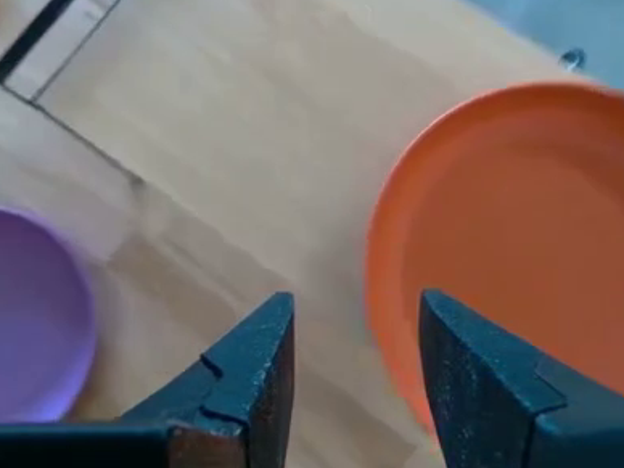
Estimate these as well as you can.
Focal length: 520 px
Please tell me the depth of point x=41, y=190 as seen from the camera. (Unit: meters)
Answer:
0.445 meters.
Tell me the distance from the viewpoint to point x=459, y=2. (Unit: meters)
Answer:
0.305 meters.
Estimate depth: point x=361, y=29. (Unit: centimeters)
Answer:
30.4 centimeters.
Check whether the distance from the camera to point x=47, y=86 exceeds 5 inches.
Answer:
Yes.
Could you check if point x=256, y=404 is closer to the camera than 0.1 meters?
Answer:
Yes.
